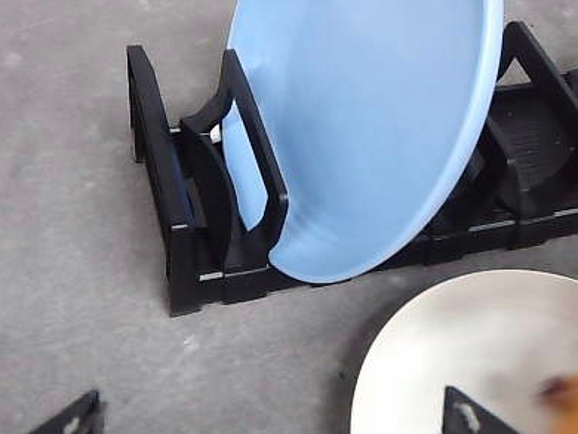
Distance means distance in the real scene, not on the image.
(1) What distance separates the point at [494, 12] from the point at [234, 184]?
Solution: About 177 mm, straight-line.
(2) What distance separates the point at [49, 301] from the point at [309, 319]?
Solution: About 138 mm, straight-line.
(3) What distance separates the point at [515, 397] from the point at [215, 433]?
Solution: About 157 mm, straight-line.
(4) Along the viewing direction, how far away is the point at [234, 184]?
Solution: Somewhere near 384 mm.
(5) If you measured from the camera, would the point at [309, 319] or the point at [494, 12] be closer?
Solution: The point at [494, 12].
(6) does the point at [215, 433] sit closer to the lens than the point at [300, 98] does
Reply YES or NO.
Solution: YES
(7) Please report the distance between the lens and the point at [515, 397].
Solution: 353 mm, roughly.
(8) From the camera, how far is the point at [49, 301]?
Solution: Its depth is about 349 mm.
